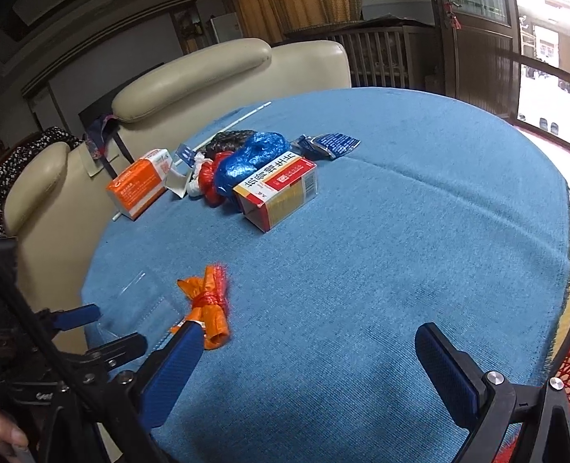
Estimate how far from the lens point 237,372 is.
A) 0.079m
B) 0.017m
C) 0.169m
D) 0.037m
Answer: C)
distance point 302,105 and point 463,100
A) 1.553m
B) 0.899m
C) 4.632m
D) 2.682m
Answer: A)
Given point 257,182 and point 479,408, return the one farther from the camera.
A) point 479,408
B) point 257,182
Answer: B)
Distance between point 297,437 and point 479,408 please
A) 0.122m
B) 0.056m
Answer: A)
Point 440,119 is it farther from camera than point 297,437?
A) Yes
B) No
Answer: A)
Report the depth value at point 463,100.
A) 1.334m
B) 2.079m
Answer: A)
